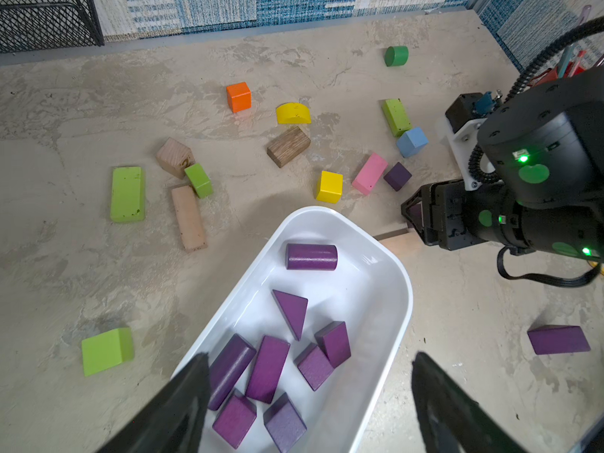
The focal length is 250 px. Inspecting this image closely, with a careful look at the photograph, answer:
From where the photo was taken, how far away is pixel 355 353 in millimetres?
297

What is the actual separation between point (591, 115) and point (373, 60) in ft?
1.315

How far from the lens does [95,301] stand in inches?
10.76

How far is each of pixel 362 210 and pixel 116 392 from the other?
329mm

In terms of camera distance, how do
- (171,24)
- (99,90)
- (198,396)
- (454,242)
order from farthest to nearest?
(171,24)
(99,90)
(454,242)
(198,396)

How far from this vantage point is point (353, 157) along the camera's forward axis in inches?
14.98

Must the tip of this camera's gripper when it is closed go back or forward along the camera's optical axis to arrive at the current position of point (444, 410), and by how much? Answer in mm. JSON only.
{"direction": "back", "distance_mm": 24}

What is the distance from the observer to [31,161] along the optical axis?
0.996 feet

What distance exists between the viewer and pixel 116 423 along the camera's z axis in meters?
0.248

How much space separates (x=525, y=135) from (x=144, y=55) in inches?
18.30

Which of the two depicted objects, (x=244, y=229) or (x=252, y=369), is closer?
(x=252, y=369)

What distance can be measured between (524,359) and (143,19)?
0.717 metres

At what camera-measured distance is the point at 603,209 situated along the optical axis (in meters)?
0.147

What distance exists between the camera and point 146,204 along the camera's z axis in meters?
0.311

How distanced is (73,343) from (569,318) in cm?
62.6

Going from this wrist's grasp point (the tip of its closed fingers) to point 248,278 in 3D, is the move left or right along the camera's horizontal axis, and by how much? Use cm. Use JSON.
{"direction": "left", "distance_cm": 5.5}

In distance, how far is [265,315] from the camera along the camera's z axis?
29.4 cm

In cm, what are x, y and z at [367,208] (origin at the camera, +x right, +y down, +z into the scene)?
(9.4, -2.5, 35.9)

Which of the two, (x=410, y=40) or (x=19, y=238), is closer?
(x=19, y=238)

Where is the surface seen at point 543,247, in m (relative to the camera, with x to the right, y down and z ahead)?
(0.196, 0.016, 0.198)

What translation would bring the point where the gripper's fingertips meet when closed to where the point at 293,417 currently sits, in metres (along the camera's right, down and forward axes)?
(-0.012, 0.120, 0.146)

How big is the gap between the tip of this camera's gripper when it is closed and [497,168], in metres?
0.176

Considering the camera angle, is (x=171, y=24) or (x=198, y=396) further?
(x=171, y=24)

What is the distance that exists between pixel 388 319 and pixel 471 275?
0.553 feet

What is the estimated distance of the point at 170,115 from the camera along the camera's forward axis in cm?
35.0

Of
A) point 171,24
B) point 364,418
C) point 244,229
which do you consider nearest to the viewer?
point 364,418

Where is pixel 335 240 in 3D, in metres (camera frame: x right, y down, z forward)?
(0.041, 0.016, 0.314)
